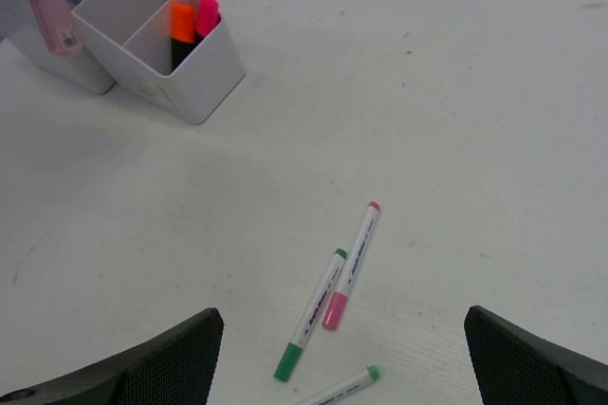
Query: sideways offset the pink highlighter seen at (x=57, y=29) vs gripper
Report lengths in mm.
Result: left: 216
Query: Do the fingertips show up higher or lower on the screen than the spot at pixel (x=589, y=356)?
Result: higher
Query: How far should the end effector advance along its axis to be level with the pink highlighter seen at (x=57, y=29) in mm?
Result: 249
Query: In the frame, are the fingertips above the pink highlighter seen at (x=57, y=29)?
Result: no
